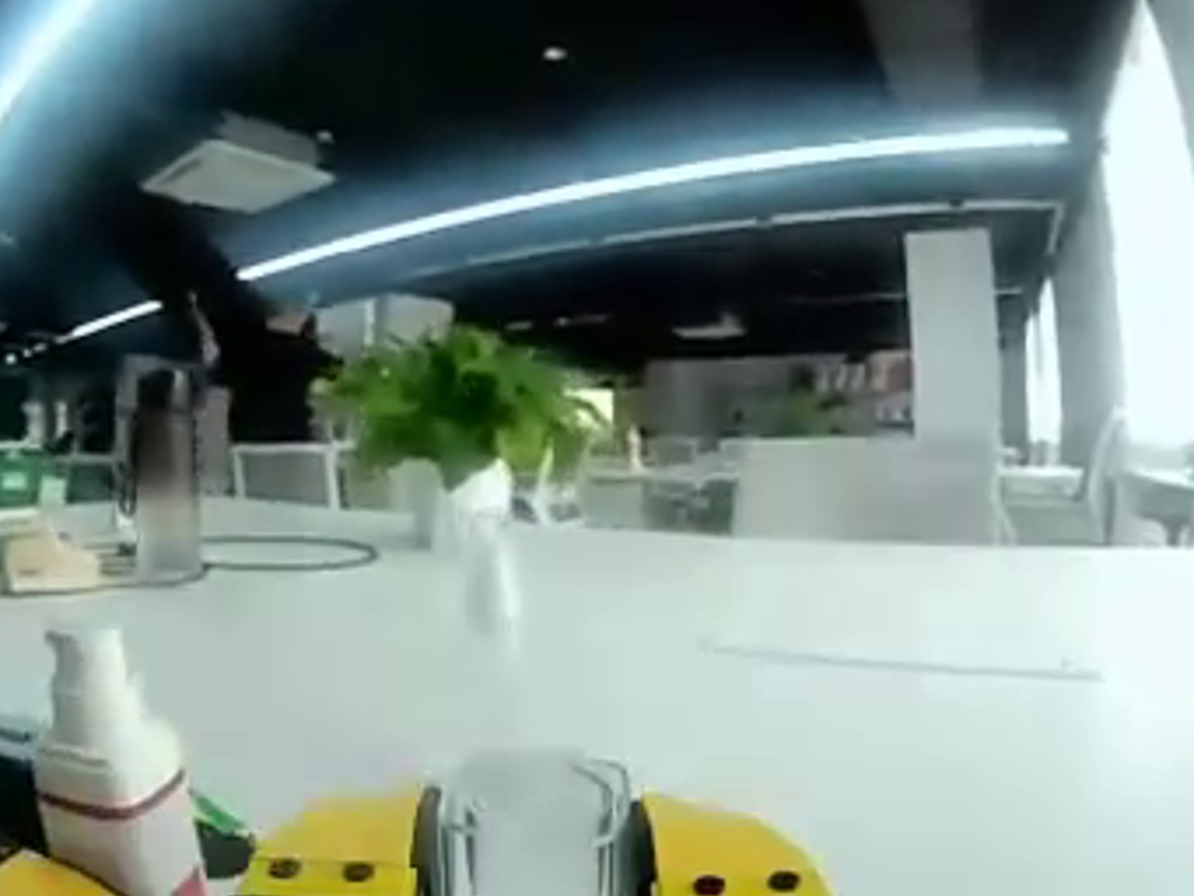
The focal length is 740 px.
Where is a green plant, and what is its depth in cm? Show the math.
Location: (463, 400)
Endpoints: (351, 418), (570, 391)
Apparent size = sqrt((570 - 351)**2 + (418 - 391)**2) = 221 px
Real size ~ 29.1 cm
Distance from the camera = focal length * real size / apparent size = 740 * 29.1 / 221 = 97.4 cm
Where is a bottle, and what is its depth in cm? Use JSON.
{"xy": [113, 768], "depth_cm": 11.4}
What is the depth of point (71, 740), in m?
0.114
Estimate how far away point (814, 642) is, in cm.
53.9
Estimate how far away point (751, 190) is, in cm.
443.6
